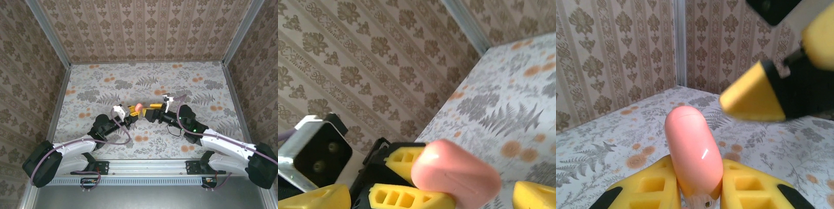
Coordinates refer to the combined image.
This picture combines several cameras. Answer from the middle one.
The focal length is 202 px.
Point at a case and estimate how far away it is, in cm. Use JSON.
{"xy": [456, 172], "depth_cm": 12.3}
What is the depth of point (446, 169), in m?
0.123
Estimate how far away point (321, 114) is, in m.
0.614
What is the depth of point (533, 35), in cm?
66.6
